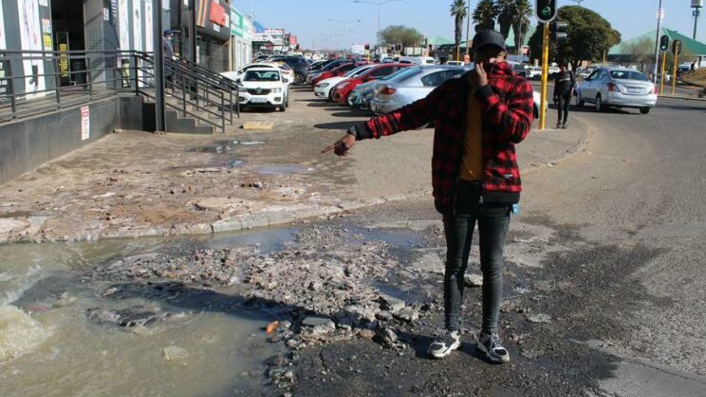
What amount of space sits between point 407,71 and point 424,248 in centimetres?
1188

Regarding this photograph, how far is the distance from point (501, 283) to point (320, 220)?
3939mm

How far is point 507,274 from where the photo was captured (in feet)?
19.0

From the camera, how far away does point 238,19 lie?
52219 mm

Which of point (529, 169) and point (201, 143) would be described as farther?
point (201, 143)

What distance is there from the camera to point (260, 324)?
15.2ft

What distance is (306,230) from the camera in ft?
23.8

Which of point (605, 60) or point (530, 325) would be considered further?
point (605, 60)

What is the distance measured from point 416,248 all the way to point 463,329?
2.09 m

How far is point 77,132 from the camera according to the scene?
12492 millimetres

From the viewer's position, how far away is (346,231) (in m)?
7.24

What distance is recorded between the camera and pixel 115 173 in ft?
33.7

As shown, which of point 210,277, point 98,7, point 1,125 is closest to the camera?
point 210,277

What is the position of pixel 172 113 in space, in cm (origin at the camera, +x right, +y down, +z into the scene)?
(-440, -206, 1585)

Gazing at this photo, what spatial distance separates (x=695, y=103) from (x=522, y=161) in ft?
81.0

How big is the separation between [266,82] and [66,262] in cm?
1696

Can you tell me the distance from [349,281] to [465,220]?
1775 millimetres

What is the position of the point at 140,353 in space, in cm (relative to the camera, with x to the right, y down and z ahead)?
(-136, 99, 417)

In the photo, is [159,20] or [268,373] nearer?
[268,373]

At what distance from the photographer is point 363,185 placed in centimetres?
967

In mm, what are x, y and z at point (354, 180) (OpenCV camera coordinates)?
(30, -287, 10094)

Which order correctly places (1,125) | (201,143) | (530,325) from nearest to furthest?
(530,325)
(1,125)
(201,143)

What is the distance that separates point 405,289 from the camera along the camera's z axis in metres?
5.34
